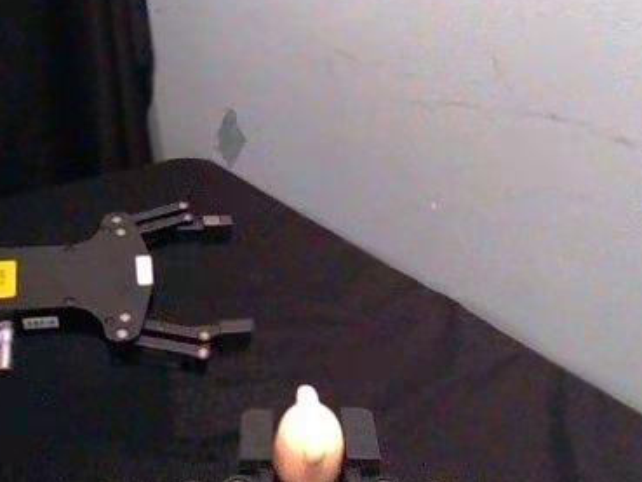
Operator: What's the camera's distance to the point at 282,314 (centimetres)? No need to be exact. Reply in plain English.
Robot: In camera coordinates, the point at 282,314 has a depth of 57 centimetres.
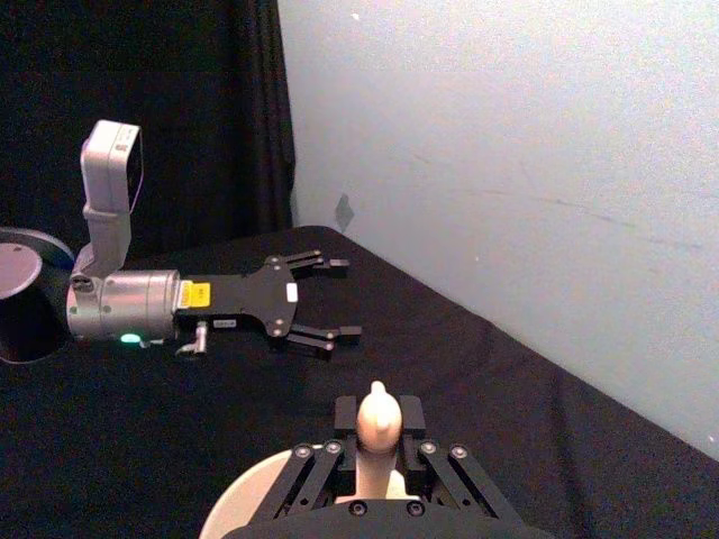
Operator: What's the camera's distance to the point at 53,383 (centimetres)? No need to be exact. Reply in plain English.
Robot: In camera coordinates, the point at 53,383 has a depth of 46 centimetres.
